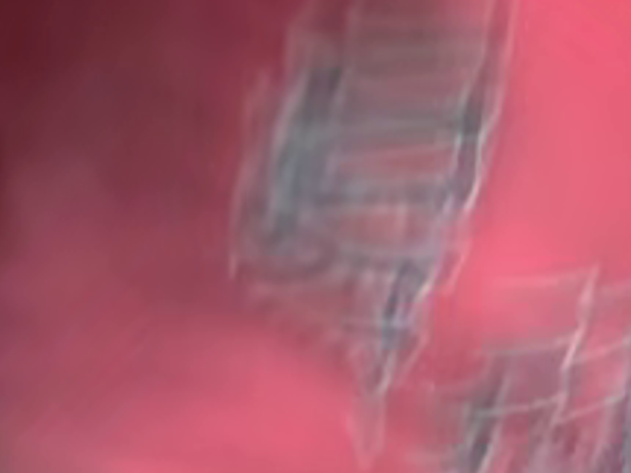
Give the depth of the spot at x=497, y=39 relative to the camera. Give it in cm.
22.3
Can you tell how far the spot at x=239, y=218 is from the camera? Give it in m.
0.190
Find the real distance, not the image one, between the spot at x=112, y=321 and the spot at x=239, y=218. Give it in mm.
30
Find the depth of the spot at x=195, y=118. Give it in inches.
7.2
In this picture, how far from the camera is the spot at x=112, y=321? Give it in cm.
17.8
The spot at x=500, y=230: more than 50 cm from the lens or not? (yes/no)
no
